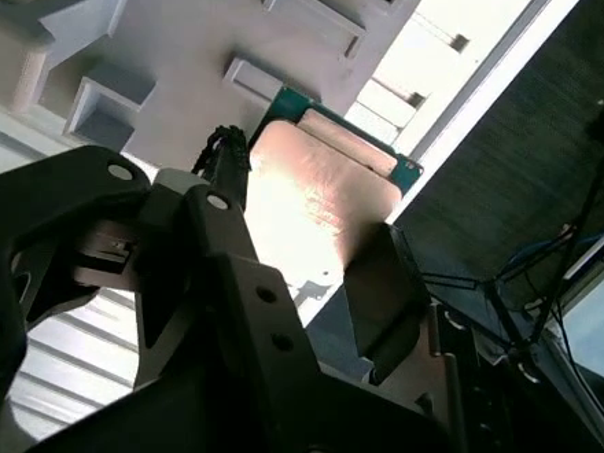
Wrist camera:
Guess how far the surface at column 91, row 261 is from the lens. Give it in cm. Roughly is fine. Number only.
10
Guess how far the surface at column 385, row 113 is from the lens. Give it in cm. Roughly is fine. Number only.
34
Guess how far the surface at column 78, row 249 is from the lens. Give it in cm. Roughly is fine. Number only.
10
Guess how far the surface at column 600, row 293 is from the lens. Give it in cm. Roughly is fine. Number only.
129
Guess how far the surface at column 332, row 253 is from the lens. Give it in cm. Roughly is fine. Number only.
16
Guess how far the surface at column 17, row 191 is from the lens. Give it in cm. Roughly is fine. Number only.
9
